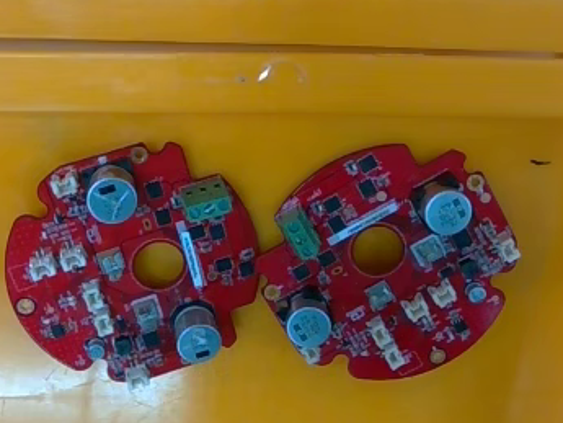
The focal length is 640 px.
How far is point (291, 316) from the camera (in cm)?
22.9
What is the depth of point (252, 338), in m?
0.26
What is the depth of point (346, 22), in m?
0.15
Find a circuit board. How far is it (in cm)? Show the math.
Location: (451, 232)
Endpoints: (278, 317), (499, 207)
Size in the image = √((499 − 278)² + (317 − 207)²) = 247 px
Real size ≈ 8.9 cm
Distance = focal length × real size ÷ size in the image = 640 × 8.9 ÷ 247 = 23.1 cm
